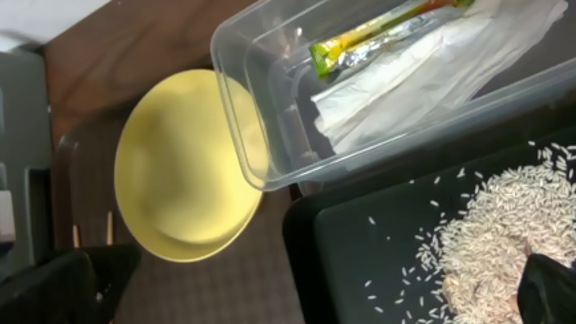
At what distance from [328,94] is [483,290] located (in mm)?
187

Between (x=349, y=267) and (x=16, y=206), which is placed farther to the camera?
(x=16, y=206)

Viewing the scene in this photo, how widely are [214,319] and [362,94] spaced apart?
24.4cm

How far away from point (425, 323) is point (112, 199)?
1.132ft

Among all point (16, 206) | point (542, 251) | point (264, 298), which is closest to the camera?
point (542, 251)

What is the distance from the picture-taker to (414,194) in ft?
1.119

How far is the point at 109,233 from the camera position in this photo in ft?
1.569

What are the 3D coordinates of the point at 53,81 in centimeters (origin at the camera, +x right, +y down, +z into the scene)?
(-30.4, -10.5, 56.1)

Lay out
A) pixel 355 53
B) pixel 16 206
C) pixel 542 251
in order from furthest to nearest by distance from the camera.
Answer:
pixel 16 206, pixel 355 53, pixel 542 251

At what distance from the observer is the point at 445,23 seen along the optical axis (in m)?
0.318

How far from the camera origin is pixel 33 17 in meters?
0.529

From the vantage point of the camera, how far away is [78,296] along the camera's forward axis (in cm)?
8.8

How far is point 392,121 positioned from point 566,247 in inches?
5.88

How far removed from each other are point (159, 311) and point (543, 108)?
38.6 centimetres

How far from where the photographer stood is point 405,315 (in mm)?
335

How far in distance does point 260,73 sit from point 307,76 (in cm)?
4.8

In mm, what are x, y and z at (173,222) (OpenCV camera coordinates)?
(-115, 60, 441)

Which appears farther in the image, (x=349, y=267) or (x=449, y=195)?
(x=349, y=267)

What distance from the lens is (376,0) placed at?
1.166 feet

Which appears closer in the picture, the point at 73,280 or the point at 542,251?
the point at 73,280

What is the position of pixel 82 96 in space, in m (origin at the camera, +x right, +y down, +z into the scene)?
(-0.252, -0.081, 0.532)

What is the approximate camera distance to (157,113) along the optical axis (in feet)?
1.525

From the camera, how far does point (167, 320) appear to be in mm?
432
